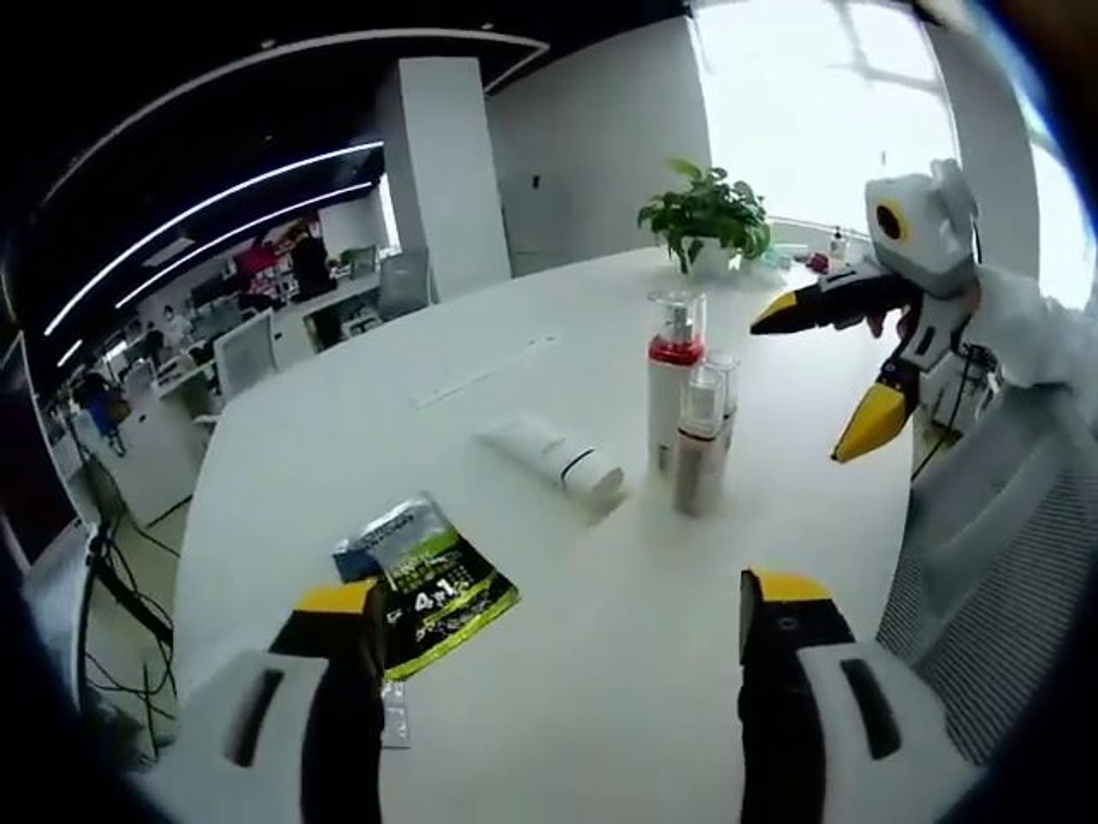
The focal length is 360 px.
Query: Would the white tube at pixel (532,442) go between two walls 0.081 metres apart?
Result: Yep.
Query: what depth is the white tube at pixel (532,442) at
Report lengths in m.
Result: 0.357 metres.
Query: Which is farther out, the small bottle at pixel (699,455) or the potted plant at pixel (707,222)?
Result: The potted plant.
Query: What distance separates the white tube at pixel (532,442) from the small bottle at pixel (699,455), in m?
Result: 0.171 metres.
